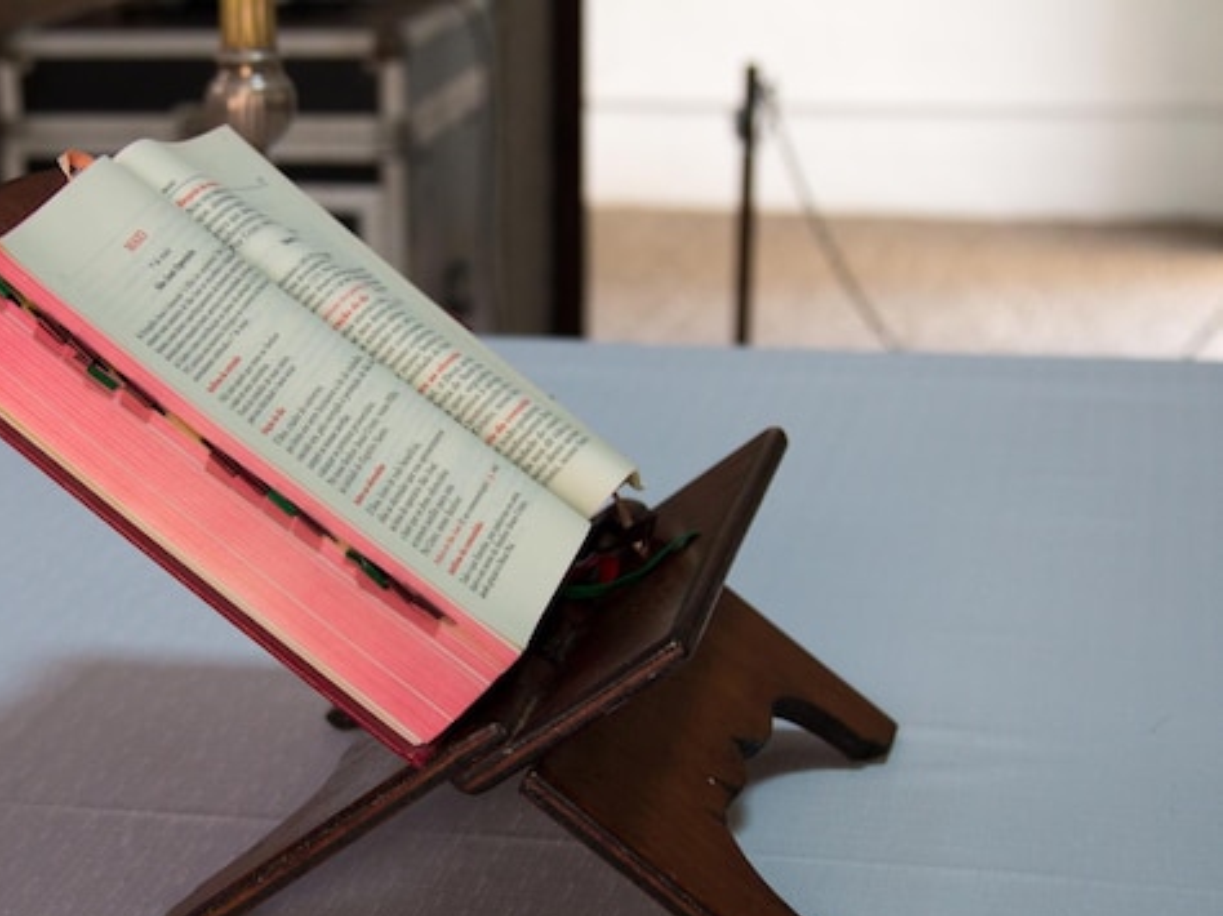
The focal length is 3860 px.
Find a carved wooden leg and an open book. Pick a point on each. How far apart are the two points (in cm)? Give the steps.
Carved wooden leg: pixel (697, 777), depth ≈ 152.2 cm
Open book: pixel (274, 424), depth ≈ 143.9 cm
Gap across the image ≈ 21.3 cm
Depth gap = 152.2 - 143.9 = 8.3 cm
Straight-line distance = √(gap across the image² + depth gap²) = √(21.3² + 8.3²) = 22.9 cm
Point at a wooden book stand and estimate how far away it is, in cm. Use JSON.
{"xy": [592, 716], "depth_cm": 140.2}
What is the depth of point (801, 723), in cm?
164.9
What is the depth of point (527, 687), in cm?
145.5
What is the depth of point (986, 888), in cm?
152.9
